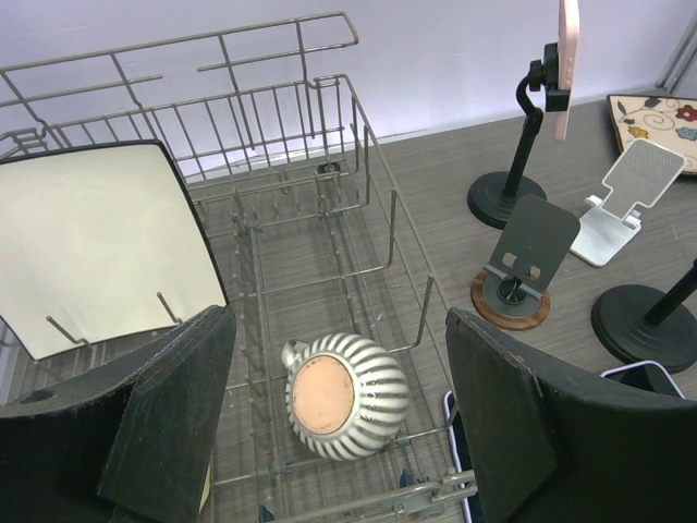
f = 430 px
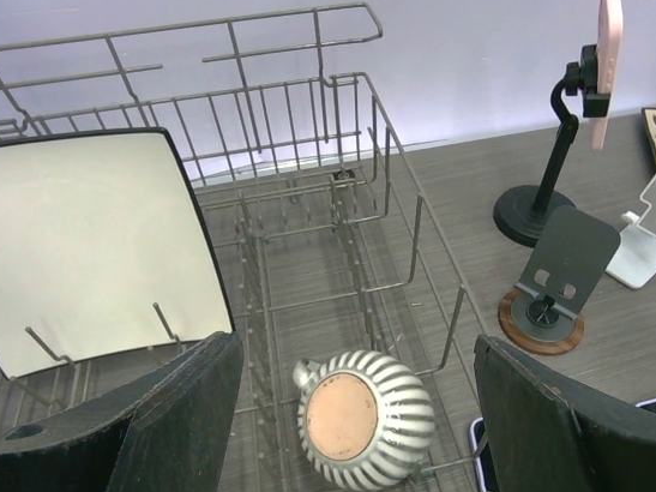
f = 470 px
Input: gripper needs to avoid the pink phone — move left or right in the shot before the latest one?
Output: Left
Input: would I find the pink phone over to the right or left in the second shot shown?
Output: Right
